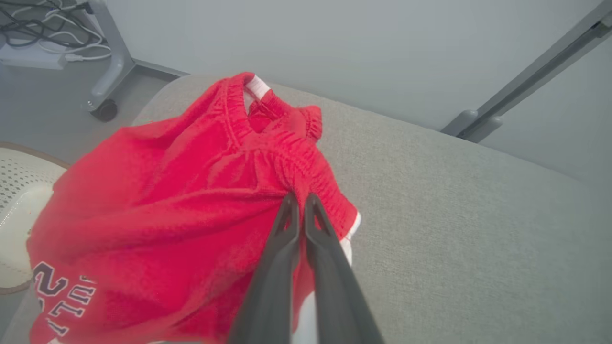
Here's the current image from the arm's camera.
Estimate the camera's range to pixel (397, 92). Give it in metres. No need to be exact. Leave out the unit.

0.55

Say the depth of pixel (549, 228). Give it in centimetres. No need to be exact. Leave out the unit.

29

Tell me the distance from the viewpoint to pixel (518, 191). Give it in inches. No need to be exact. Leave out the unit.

12

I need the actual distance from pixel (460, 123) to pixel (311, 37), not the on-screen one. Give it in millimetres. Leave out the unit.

424

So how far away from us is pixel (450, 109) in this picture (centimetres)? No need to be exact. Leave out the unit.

56

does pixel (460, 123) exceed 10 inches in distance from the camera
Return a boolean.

True

